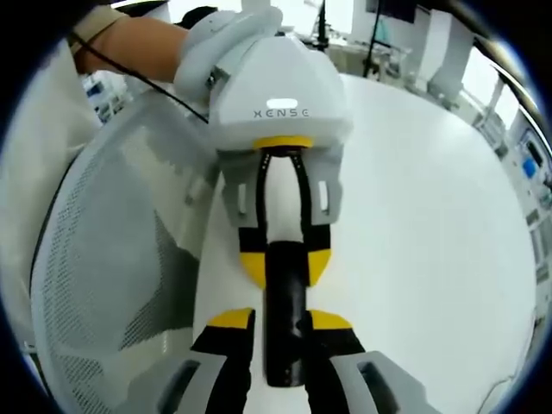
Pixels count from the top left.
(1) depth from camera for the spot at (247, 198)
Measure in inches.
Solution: I'd estimate 5.6in.
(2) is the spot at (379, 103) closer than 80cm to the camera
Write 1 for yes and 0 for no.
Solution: 1
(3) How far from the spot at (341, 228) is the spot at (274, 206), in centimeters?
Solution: The distance is about 9.1cm.
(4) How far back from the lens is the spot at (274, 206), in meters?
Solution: The spot at (274, 206) sits about 0.235m away.
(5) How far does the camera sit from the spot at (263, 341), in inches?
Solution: About 6.5in.
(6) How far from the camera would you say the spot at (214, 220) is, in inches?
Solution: It's about 8.8in away.
